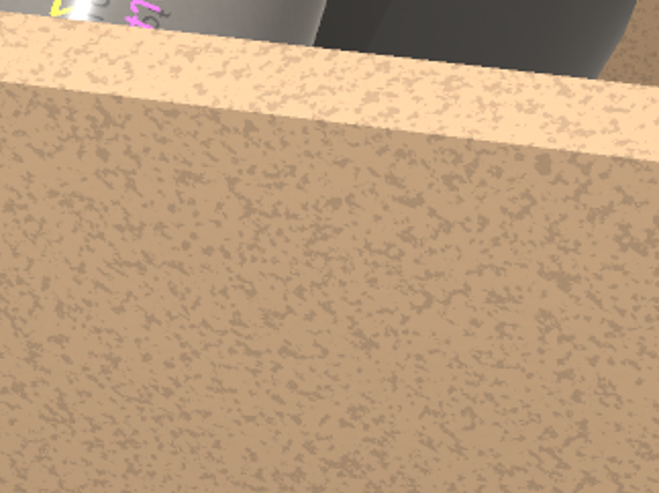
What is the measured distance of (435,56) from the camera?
0.368 metres

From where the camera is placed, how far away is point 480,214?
243 mm

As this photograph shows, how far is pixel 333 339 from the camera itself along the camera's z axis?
259 millimetres

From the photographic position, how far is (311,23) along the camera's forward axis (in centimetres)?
31.8

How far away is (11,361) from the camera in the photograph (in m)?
0.275
